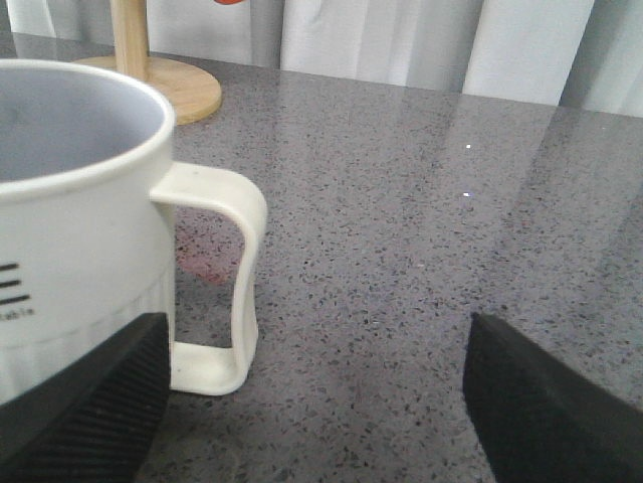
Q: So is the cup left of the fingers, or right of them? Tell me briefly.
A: From what I can see, left.
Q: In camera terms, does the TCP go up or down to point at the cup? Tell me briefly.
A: Head up to aim at the cup.
